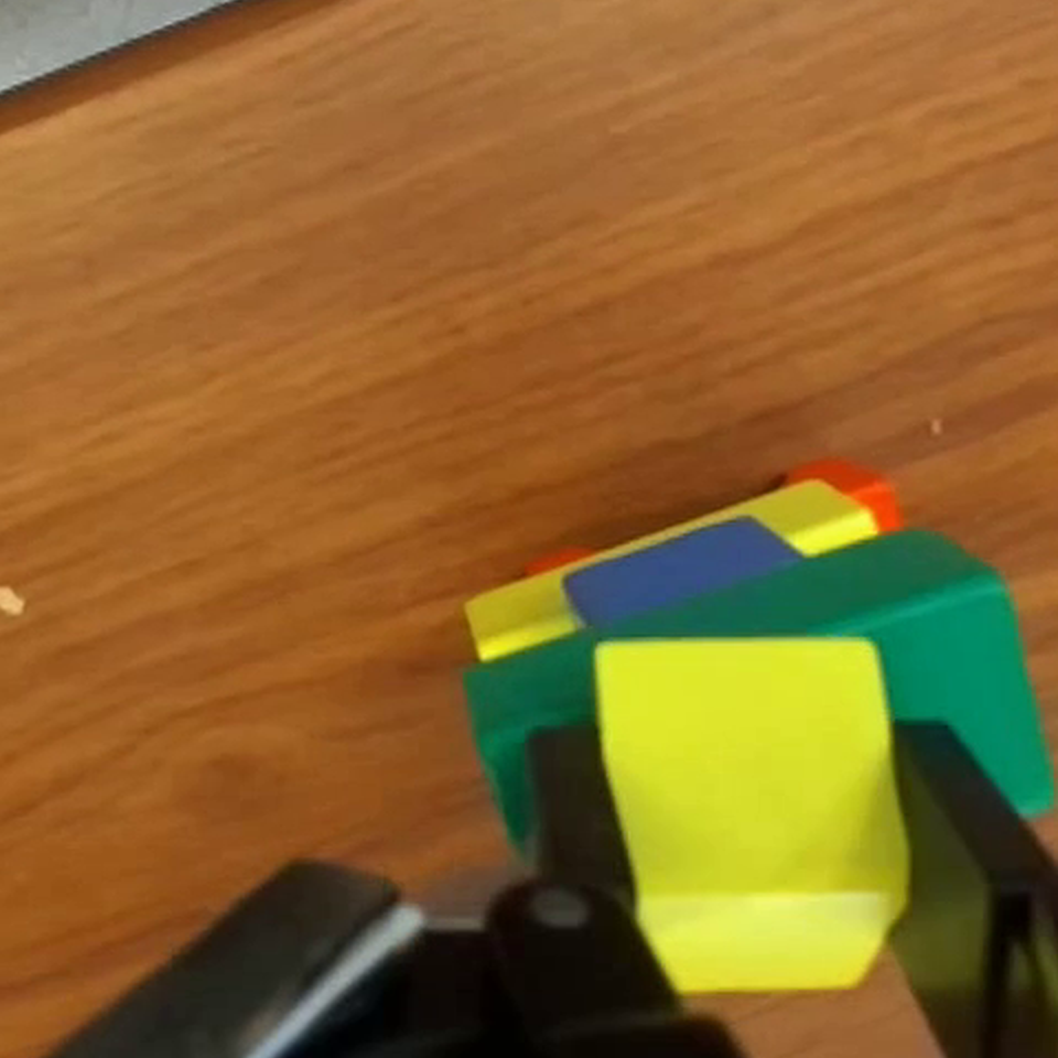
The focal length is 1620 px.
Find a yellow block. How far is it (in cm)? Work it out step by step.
Position in the image: (739, 717)
Edges: (732, 640), (781, 987)
Apparent span = sqrt((781 - 732)^2 + (987 - 640)^2) = 350 px
Physical span ≈ 3.5 cm
Depth = focal length * physical span / apparent span = 1620 * 3.5 / 350 = 16.2 cm
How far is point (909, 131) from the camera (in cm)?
27.1
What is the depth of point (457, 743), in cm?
29.4
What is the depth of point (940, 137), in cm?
27.2
